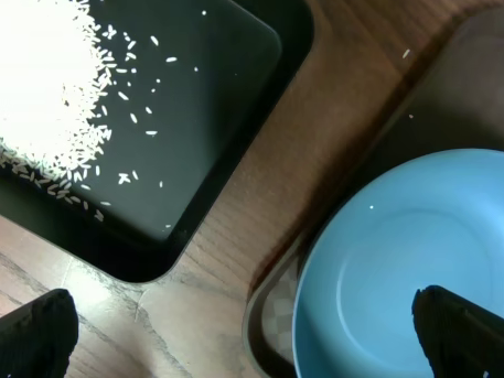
(1) Distance of the rice-strewn black tray at x=234, y=27 from the lens in centimeters?
Solution: 22.6 cm
(2) How far do I shift left or right to line up with the rice-strewn black tray at x=234, y=27 in centimeters?
Solution: left by 0.5 cm
